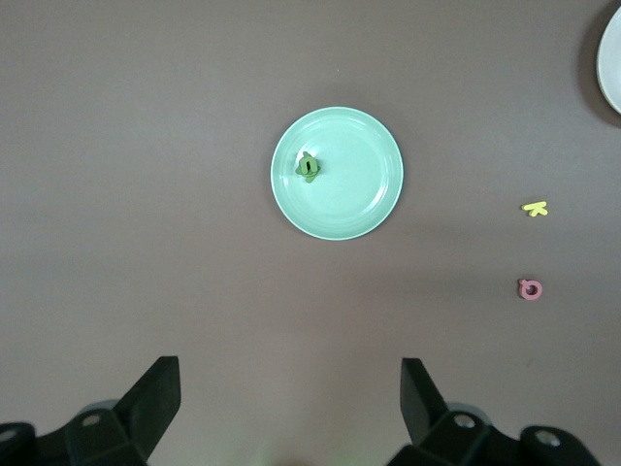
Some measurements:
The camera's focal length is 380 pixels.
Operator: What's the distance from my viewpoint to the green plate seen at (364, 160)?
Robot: I'd estimate 584 mm.
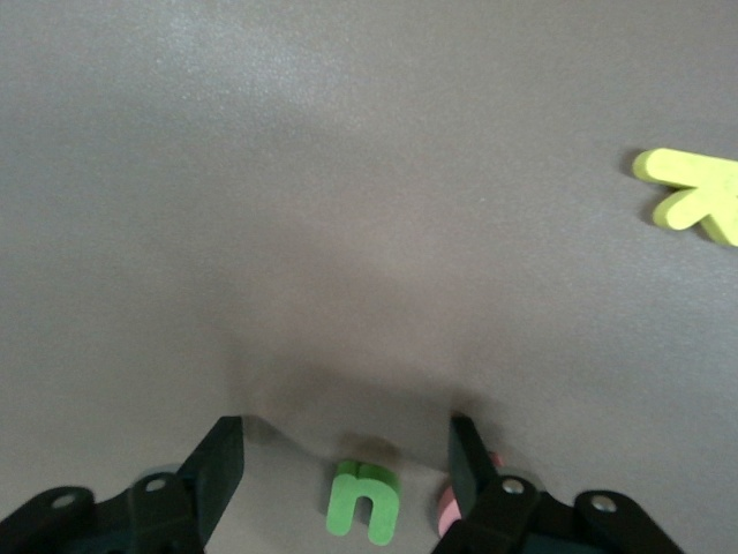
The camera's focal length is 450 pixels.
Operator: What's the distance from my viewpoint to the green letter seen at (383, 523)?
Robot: I'd estimate 149 mm.
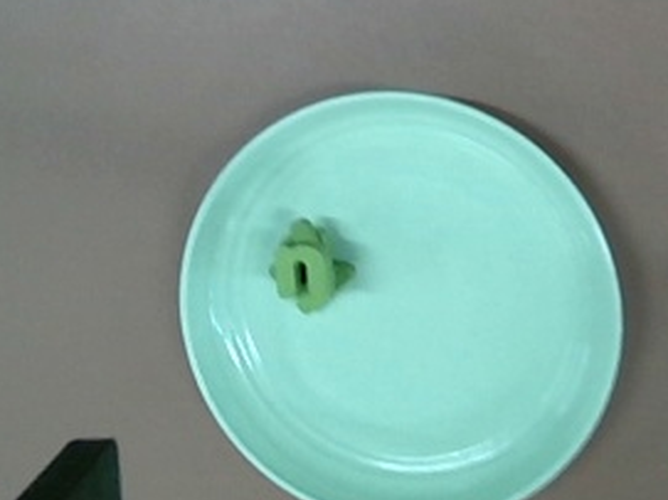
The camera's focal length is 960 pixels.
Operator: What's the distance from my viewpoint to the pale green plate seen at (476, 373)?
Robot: I'd estimate 449 mm.
